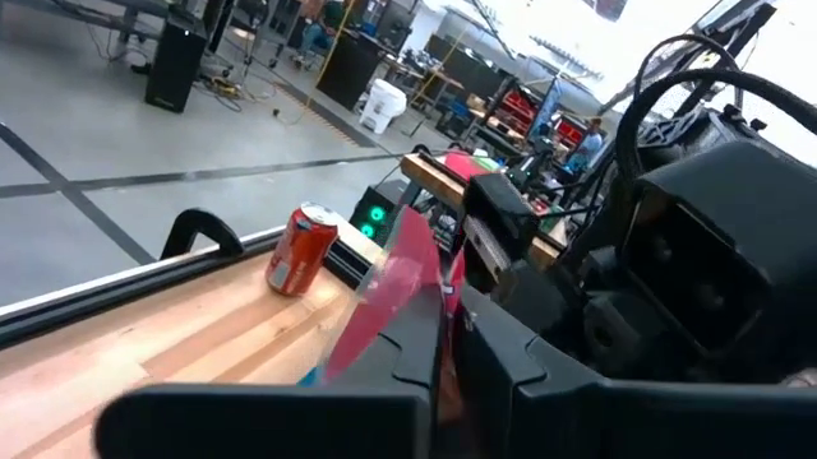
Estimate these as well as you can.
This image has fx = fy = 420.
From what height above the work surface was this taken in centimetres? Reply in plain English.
The camera is at 37.7cm.
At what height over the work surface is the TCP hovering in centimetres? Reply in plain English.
I'd estimate 32.7cm.
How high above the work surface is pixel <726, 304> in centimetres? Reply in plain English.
It's 36.7cm up.
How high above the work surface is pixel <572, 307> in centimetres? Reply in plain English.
Its height is 33.0cm.
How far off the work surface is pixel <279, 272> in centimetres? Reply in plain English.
Its height is 2.8cm.
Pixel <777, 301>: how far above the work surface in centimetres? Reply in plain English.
Its height is 37.6cm.
